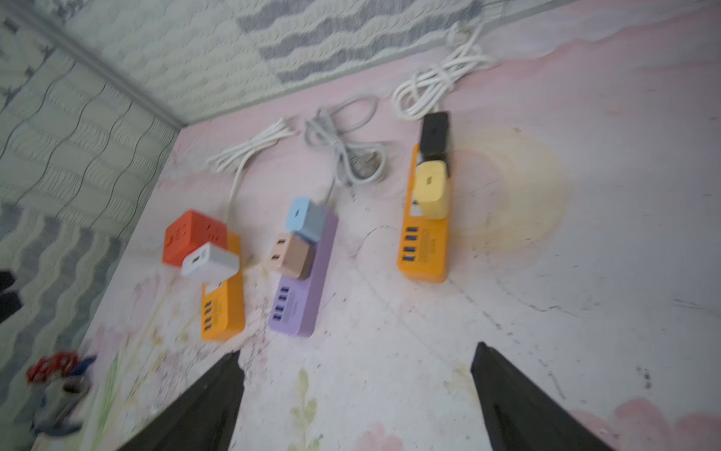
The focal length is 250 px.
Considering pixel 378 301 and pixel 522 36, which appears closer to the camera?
pixel 378 301

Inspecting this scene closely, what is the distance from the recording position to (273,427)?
295mm

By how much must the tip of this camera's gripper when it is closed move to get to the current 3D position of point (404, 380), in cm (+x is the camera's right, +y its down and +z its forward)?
(4.9, 10.2, 16.5)

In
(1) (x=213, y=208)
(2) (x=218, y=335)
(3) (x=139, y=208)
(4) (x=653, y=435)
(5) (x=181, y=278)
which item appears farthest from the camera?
(3) (x=139, y=208)

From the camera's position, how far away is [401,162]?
14.37 inches

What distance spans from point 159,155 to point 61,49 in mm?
248

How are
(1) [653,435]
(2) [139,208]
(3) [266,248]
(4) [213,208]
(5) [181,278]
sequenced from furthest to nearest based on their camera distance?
(2) [139,208] > (4) [213,208] > (5) [181,278] > (3) [266,248] > (1) [653,435]

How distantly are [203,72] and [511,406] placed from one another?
74.0cm

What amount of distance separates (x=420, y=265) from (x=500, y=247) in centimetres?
8.9

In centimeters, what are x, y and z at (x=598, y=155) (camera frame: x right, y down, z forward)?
(25.5, -6.4, 26.5)

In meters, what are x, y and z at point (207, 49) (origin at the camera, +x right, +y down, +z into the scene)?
(-0.312, -0.335, 0.527)

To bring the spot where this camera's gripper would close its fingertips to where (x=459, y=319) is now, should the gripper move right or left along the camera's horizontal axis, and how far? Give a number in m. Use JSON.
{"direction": "right", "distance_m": 0.106}

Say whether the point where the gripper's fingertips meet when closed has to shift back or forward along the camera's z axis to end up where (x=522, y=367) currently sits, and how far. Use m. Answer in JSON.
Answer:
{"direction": "forward", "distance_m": 0.132}

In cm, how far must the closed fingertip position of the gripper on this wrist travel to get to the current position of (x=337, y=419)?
23.1

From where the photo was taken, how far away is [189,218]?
0.369m

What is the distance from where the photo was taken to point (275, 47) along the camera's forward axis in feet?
1.655

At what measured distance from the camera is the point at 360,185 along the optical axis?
14.88 inches

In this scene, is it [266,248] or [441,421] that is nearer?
[441,421]

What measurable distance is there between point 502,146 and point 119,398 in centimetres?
67.7

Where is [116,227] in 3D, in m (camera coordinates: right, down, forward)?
(-0.581, 0.014, 0.609)

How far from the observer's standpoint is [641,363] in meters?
0.199

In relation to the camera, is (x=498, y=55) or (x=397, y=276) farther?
(x=498, y=55)

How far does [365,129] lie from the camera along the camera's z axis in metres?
0.420

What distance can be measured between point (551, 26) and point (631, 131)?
18.9 cm

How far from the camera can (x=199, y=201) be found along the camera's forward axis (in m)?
0.536

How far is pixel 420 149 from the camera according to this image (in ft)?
0.854

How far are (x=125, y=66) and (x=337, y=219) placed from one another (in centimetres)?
65.5
